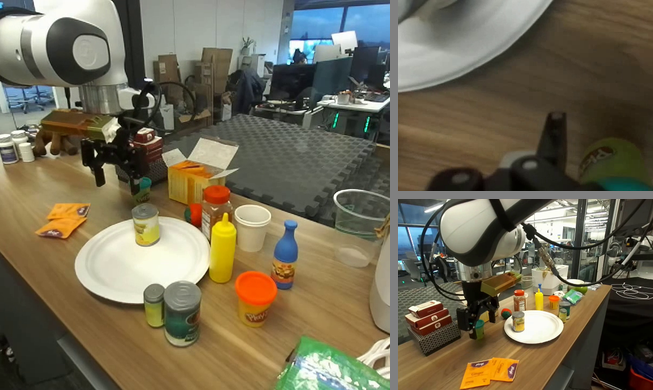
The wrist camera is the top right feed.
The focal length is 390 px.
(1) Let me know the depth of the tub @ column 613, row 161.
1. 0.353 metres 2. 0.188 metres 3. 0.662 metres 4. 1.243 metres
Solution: 2. 0.188 metres
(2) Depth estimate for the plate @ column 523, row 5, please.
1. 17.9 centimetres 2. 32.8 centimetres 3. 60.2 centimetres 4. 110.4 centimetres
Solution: 1. 17.9 centimetres
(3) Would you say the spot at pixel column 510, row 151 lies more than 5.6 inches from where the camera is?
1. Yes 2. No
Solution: 1. Yes
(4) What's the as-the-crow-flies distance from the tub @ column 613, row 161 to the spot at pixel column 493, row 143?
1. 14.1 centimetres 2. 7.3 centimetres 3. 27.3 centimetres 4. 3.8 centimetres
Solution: 2. 7.3 centimetres
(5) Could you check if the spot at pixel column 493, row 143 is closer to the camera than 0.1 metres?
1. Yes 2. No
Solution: 2. No
